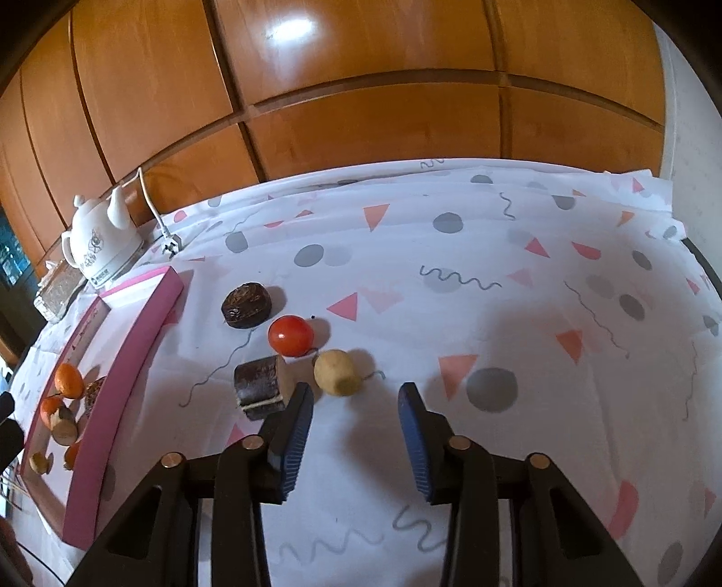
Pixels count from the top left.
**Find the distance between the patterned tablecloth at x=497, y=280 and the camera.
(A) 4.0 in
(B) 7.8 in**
B

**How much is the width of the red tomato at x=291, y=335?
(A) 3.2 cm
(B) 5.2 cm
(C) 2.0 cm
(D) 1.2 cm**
A

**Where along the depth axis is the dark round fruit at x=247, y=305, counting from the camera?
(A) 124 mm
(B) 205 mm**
B

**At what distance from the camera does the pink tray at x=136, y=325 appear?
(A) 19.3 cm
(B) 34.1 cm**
A

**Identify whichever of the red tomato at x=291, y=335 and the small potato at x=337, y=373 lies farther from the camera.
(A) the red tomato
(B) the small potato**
A

